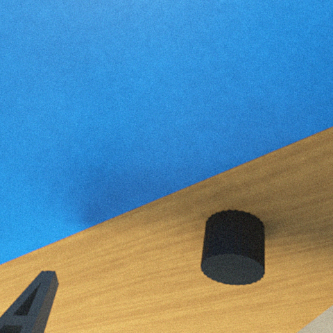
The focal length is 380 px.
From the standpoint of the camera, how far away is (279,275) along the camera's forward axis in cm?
15.8

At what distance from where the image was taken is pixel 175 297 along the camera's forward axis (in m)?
0.191

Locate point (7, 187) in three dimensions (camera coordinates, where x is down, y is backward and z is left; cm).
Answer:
(0.8, -14.5, 6.0)

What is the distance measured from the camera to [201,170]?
0.119 meters

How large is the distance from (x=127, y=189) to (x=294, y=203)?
0.187ft

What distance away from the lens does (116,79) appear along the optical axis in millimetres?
99

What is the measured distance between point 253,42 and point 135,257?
11.3 centimetres

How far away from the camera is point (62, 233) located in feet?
0.535

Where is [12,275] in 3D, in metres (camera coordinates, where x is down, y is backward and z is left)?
(0.058, -0.204, 0.082)

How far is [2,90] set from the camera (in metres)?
0.109

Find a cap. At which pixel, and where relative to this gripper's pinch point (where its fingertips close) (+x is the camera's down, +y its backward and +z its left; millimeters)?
[233,247], offset (-15, 16, -9)

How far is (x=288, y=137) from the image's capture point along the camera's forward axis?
103 mm

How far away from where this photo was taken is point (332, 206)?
0.395ft
